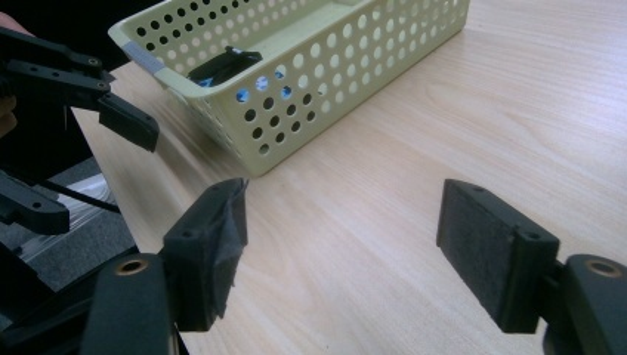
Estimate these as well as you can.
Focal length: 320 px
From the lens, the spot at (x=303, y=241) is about 7.9in away.
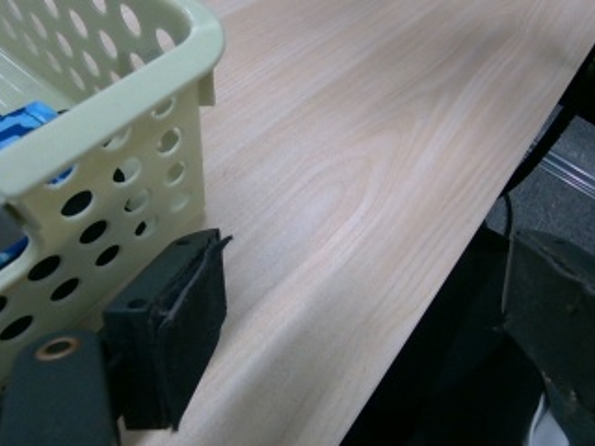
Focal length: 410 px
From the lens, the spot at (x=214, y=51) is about 3.9in away.
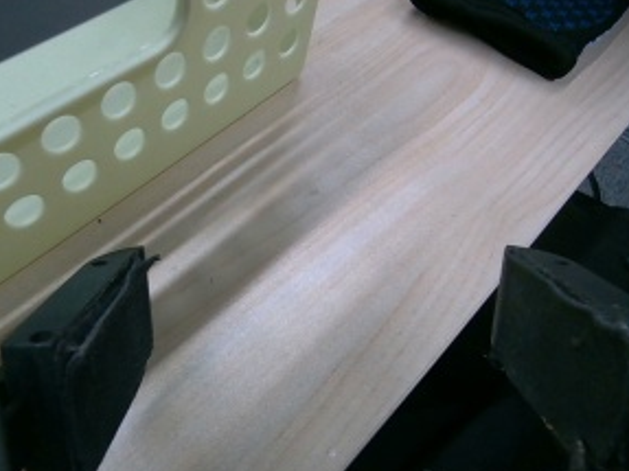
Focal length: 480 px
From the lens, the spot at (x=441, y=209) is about 6.0in away.
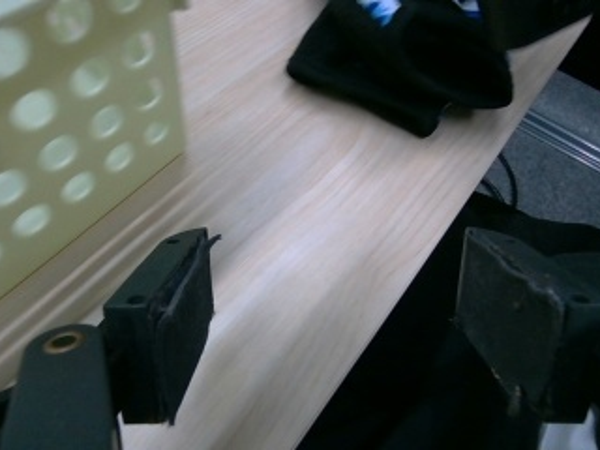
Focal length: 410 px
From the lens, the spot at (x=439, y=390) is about 9.1in away.
